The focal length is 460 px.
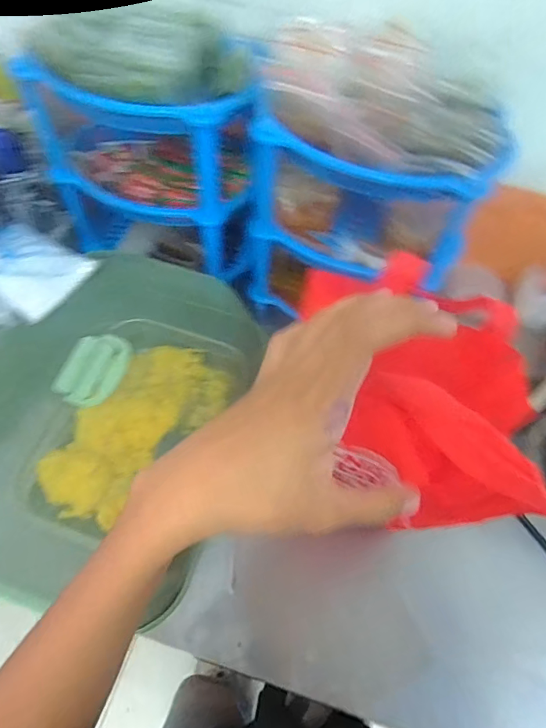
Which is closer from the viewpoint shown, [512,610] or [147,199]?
[512,610]

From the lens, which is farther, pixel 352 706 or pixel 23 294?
pixel 23 294

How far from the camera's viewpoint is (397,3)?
0.513 meters

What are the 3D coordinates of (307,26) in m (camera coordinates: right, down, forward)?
(0.037, -0.363, 0.492)

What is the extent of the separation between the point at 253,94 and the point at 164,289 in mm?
290

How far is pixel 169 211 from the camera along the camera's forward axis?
62.1cm

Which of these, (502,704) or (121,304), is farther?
(121,304)

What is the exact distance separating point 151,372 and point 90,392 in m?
0.159

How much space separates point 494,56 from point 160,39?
37.6 cm

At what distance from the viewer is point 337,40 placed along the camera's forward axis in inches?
18.97

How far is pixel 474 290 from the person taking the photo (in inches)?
29.15

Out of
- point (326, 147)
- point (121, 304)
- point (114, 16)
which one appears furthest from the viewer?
point (121, 304)

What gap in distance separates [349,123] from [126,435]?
44.1cm

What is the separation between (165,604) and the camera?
515 millimetres

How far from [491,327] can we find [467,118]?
23.3cm

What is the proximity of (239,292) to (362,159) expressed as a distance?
31.1cm

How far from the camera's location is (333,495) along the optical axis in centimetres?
21.5

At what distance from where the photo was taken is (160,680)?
43.78 inches

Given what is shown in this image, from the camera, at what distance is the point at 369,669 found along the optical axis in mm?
506

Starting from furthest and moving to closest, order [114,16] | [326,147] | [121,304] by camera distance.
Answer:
[121,304], [114,16], [326,147]

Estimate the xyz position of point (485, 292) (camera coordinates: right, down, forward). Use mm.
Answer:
(341, -114, 734)

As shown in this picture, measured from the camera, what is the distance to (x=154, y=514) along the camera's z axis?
0.693ft

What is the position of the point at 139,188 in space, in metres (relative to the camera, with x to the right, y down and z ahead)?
(-0.186, -0.244, 0.638)
